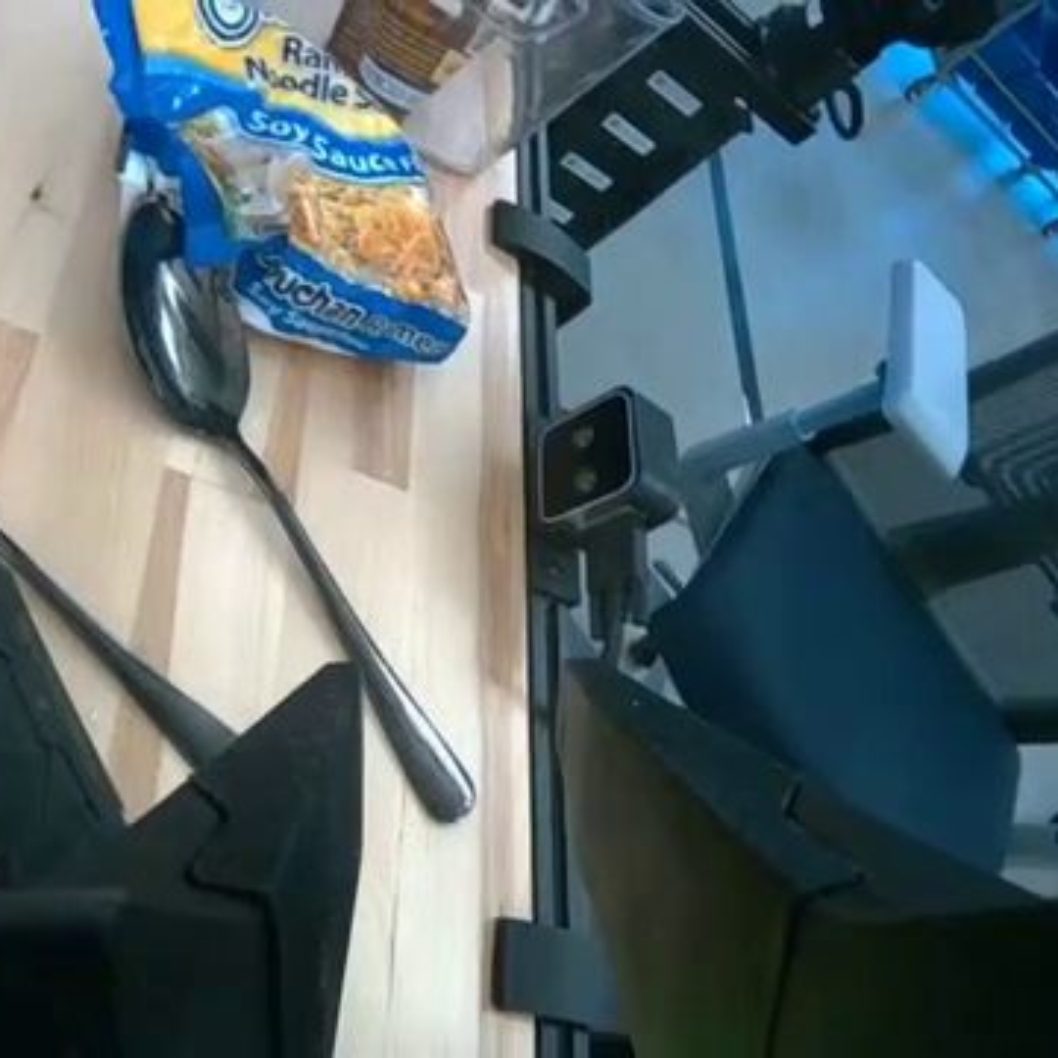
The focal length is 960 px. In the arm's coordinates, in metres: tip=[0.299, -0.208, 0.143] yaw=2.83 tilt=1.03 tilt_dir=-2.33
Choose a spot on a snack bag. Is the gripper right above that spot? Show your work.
Snack bag: at (280, 151)
Where the gripper would land: (45, 905)
Gap right in the image ~ 0.015 m
Gap up in the image ~ 0.217 m
Image right, in the arm's axes = (cos(yaw), sin(yaw)) = (cos(2.83), sin(2.83)) = (-0.952, 0.307)
Image up, in the arm's axes = (-sin(yaw), cos(yaw)) = (-0.307, -0.952)
Move = gap right * image right + gap up * image up = 0.015 * (-0.952, 0.307) + 0.217 * (-0.307, -0.952) = (-0.081, -0.202) m
Goal = tip + move = (0.299, -0.208) + (-0.081, -0.202) = (0.218, -0.410) m
Distance to move = sqrt((-0.081)**2 + (-0.202)**2) = 0.218 m
Lined up (within 0.02 m)? 0.218 >= 0.02, so no
